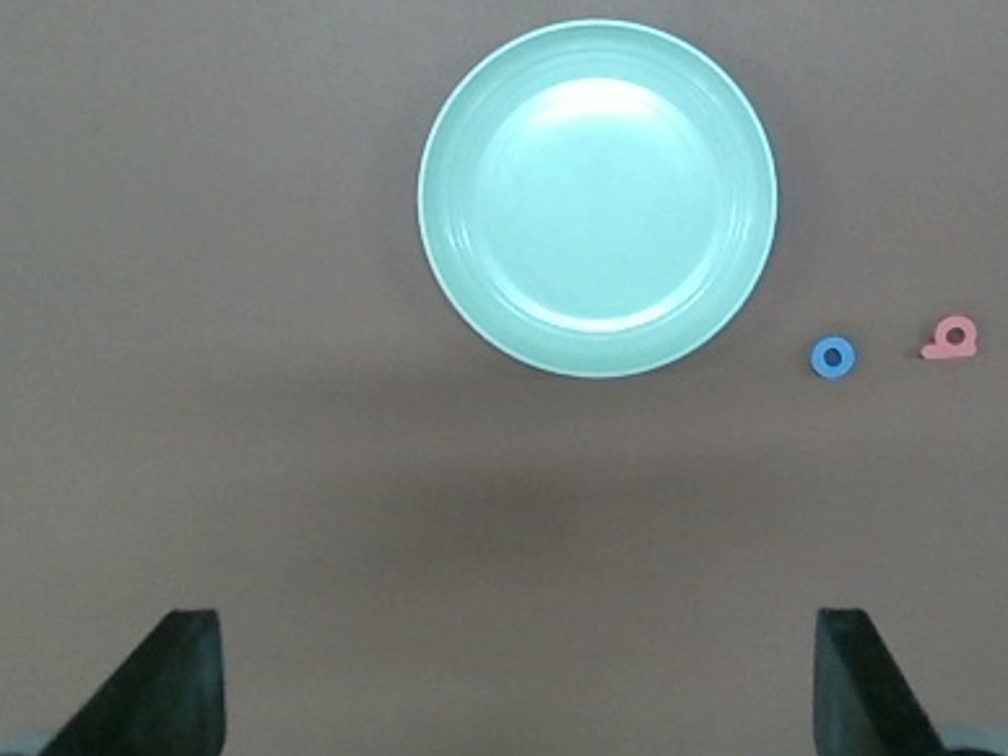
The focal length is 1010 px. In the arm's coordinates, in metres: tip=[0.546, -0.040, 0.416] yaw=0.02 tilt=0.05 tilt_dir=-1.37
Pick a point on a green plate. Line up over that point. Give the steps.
Green plate: at (601, 196)
Going straight down, the gripper lands at: (560, 259)
Gap right in the image ≈ 0.024 m
Gap up in the image ≈ 0.036 m
Image right, in the arm's axes = (cos(yaw), sin(yaw)) = (cos(0.02), sin(0.02)) = (1.000, 0.020)
Image up, in the arm's axes = (-sin(yaw), cos(yaw)) = (-0.020, 1.000)
Move = gap right × image right + gap up × image up = 0.024 × (1.000, 0.020) + 0.036 × (-0.020, 1.000) = (0.023, 0.036) m
New position = tip + move = (0.546, -0.040) + (0.023, 0.036) = (0.569, -0.004) m
Length of the move = √(0.023² + 0.036²) = 0.043 m
Lined up already (within 0.02 m)? 0.043 ≥ 0.02, so no
